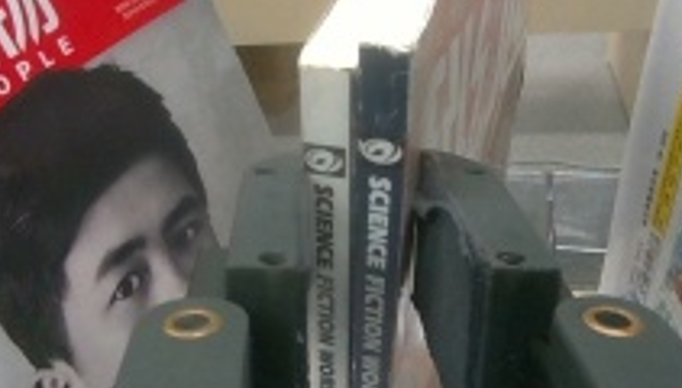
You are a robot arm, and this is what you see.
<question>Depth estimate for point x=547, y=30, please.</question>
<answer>About 146.2 cm.</answer>
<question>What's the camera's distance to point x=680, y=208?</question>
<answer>About 25.0 cm.</answer>
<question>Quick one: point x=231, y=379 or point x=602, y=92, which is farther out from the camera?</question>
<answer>Point x=602, y=92.</answer>
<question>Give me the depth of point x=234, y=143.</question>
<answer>About 30.1 cm.</answer>
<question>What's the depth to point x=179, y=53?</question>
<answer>About 27.4 cm.</answer>
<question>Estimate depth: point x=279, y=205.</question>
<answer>About 8.8 cm.</answer>
